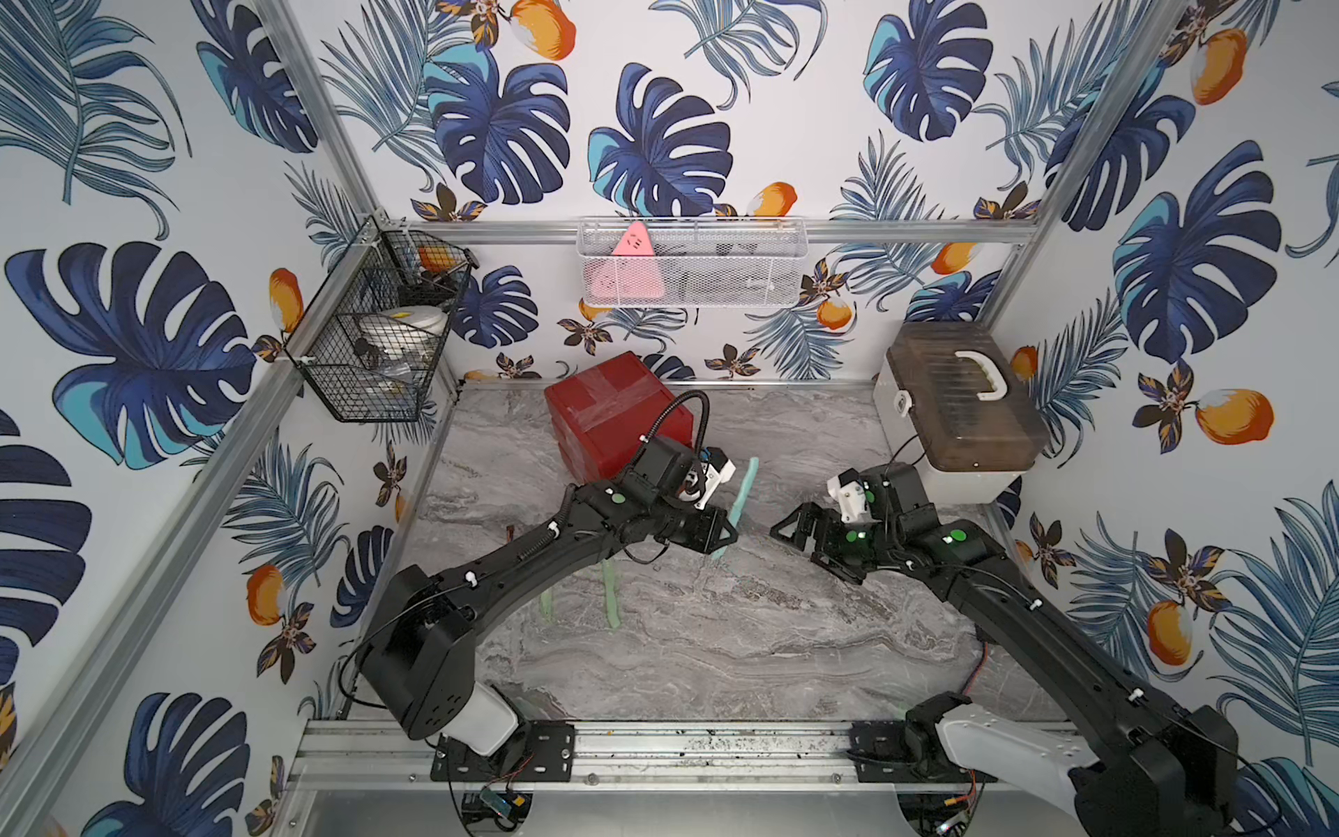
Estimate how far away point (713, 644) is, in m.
0.863
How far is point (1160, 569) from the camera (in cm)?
71.5
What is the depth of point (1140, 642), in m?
0.744
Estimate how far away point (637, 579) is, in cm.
93.6
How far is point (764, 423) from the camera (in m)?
1.176
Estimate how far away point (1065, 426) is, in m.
0.896
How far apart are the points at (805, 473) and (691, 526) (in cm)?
46.0
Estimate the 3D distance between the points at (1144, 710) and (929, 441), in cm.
58.1
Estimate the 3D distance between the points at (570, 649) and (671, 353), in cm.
67.3
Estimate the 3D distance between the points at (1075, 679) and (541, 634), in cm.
72.0
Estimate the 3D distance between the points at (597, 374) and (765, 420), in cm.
42.3
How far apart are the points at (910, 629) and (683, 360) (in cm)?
72.4
